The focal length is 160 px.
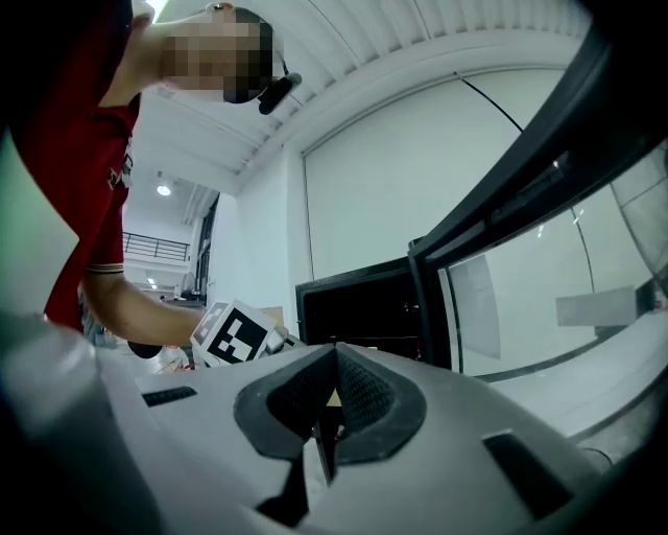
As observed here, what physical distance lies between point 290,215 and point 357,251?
646mm

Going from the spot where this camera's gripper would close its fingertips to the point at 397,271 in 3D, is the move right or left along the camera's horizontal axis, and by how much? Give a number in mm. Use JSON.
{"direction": "right", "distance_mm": 131}

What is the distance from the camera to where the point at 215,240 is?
2451mm

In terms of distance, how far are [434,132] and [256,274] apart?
1885mm

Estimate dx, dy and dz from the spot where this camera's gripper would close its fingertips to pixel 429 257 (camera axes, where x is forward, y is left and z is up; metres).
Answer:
(0.101, -0.143, 0.064)

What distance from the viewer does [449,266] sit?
18.9 centimetres

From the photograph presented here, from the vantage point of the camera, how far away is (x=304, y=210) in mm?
1401

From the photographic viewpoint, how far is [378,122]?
43.09 inches

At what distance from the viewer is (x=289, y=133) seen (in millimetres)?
1442

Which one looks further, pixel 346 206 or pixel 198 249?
pixel 198 249

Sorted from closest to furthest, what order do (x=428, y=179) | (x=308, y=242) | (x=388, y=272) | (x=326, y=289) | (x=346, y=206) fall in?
1. (x=388, y=272)
2. (x=326, y=289)
3. (x=428, y=179)
4. (x=346, y=206)
5. (x=308, y=242)

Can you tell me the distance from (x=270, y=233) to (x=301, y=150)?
3.574 ft

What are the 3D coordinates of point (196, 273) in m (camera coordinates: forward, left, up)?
(4.291, 4.645, -0.269)

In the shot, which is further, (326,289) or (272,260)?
(272,260)

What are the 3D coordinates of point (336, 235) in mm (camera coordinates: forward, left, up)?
(1191, -10, 226)

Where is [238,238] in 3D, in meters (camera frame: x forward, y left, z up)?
(1.778, 1.209, 0.331)

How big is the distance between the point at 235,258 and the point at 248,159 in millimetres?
1410

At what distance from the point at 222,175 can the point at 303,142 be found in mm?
1363

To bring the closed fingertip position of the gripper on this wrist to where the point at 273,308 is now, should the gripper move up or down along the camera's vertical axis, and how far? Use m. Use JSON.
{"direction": "down", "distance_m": 0.285}

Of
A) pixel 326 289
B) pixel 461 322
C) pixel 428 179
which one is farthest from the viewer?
pixel 428 179

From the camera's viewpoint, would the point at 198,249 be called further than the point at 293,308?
Yes

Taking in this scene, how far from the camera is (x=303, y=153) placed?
5.199ft

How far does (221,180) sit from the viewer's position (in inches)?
73.82

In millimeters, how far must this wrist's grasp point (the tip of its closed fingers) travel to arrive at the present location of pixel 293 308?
1038

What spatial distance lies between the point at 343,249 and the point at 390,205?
0.445 metres

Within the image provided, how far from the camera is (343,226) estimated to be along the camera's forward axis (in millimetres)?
1163

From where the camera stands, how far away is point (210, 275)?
2392mm
